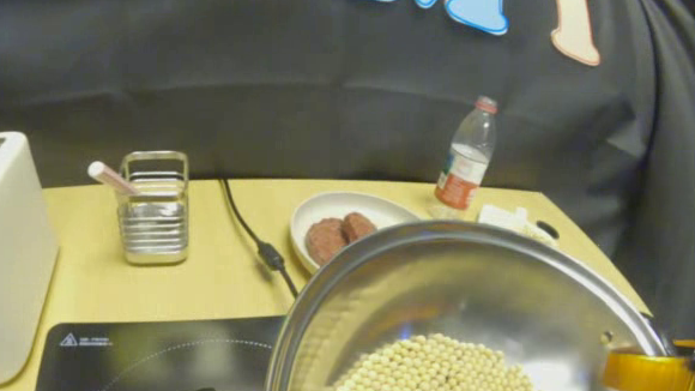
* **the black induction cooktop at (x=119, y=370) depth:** 220mm
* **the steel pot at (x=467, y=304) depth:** 262mm
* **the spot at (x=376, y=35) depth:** 574mm
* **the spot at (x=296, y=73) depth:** 555mm
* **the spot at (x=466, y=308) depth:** 262mm
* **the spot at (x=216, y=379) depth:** 236mm
